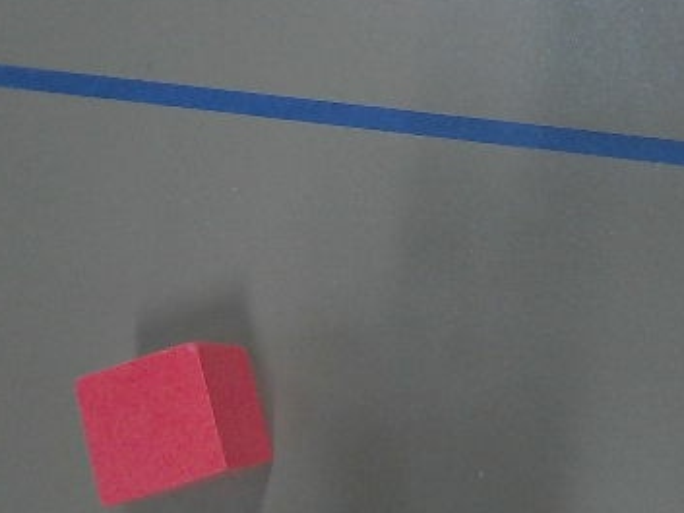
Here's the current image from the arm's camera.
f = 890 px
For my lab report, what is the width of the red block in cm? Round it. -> 7
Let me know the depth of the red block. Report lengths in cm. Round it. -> 33
